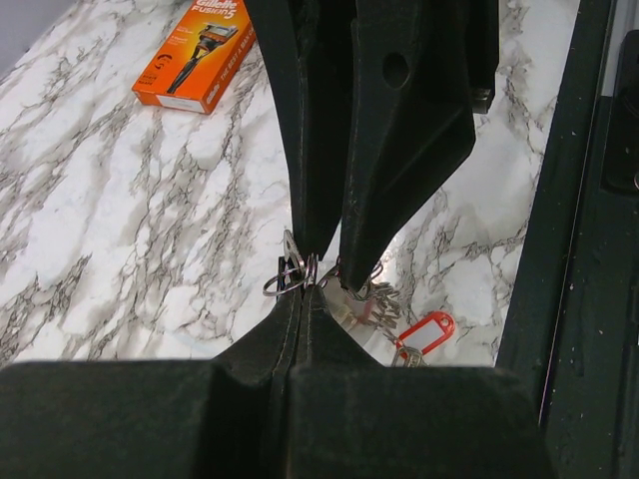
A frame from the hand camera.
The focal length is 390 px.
Q1. Which object, pixel (x=265, y=162) or pixel (x=431, y=132), has more distance to the camera? Tell me briefly.
A1. Farther: pixel (x=265, y=162)

Q2. Under 0.43 m from the camera, pixel (x=486, y=357)?
A2. Yes.

Q3. how about pixel (x=228, y=43), is it farther than 0.2 m from the camera
A3. Yes.

Q4. Pixel (x=228, y=43) from pixel (x=431, y=132), distance? Tell me briefly.
A4. Around 0.412 m, point to point.

Q5. Please give distance of pixel (x=486, y=357) from pixel (x=130, y=112). Tell me briefly.
A5. I get 0.469 m.

Q6. Find the depth of pixel (x=613, y=244). Tell me briefly.
A6. The depth is 0.308 m.

Q7. How far apart, point to point, are pixel (x=265, y=162) and pixel (x=519, y=151)? Tell me briefly.
A7. Looks like 0.246 m.

Q8. I'd like the distance from the camera to pixel (x=519, y=151). Tell me briefly.
A8. Depth: 0.360 m.

